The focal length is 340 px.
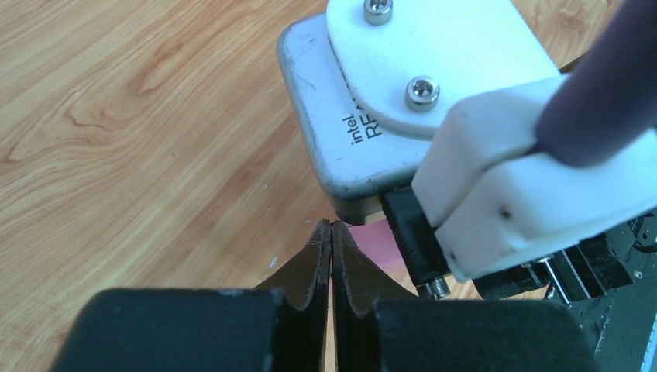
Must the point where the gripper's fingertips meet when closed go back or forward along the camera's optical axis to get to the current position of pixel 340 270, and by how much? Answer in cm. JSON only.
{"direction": "back", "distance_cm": 5.8}

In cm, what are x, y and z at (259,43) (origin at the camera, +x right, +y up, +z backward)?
(-5.9, 11.4, -26.2)

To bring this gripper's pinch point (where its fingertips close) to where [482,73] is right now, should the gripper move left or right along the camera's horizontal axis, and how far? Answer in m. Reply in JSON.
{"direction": "right", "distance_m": 0.025}

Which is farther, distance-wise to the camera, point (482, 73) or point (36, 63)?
point (36, 63)

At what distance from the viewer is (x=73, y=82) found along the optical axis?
0.216 m

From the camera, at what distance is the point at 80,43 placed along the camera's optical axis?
0.222 meters

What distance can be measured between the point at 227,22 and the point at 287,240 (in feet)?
0.568

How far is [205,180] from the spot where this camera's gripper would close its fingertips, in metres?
0.121

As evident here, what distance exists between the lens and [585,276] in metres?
0.089

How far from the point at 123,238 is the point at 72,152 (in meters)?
0.063

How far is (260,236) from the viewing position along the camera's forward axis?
23.4 centimetres

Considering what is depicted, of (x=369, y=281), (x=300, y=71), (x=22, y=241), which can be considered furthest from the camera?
(x=22, y=241)

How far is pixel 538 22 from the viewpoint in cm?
37.2

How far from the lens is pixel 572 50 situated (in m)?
0.380

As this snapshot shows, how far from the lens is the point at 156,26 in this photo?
23.9 centimetres

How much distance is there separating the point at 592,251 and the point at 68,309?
0.827ft

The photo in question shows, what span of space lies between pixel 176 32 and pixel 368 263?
23.6 cm

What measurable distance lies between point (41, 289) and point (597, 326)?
17.04 inches

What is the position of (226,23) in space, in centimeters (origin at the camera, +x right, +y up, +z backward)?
(-8.3, 12.8, -25.6)

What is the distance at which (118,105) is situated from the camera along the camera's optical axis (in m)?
0.221

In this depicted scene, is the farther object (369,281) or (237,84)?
(237,84)

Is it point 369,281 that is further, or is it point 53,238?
point 53,238

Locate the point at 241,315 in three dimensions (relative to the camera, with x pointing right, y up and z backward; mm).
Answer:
(-9, -12, -32)

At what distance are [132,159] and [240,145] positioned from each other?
0.229 feet

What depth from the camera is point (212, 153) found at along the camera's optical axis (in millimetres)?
234

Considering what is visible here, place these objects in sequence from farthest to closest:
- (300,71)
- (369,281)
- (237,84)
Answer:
(237,84) → (369,281) → (300,71)

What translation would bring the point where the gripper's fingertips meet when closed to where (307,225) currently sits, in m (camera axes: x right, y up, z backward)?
(-0.019, -0.009, -0.096)
